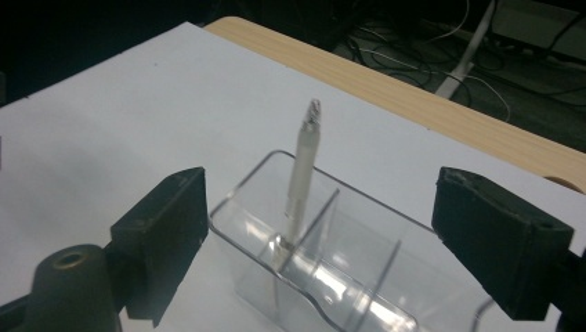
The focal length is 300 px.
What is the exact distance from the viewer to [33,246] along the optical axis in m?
0.237

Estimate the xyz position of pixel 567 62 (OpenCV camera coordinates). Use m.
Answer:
(1.442, -0.538, 1.568)

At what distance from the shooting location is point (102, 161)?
0.297m

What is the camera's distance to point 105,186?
278mm

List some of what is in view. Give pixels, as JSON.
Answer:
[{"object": "clear divided holder", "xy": [325, 275]}]

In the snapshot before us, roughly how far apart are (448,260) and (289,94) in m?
0.272

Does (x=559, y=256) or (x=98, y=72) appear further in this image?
(x=98, y=72)

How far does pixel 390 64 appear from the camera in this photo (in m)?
1.531

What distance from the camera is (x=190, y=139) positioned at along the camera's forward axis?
12.57 inches

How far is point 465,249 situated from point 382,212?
0.231 ft

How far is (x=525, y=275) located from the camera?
65 millimetres

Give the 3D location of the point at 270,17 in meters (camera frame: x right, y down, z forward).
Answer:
(-0.109, -0.730, 1.475)

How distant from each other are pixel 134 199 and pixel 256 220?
0.152 m

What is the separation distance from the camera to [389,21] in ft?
5.872

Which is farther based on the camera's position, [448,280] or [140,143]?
[140,143]

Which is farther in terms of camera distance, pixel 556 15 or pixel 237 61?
pixel 556 15

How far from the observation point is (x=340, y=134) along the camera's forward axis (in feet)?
1.074

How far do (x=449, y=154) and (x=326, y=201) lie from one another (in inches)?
8.19
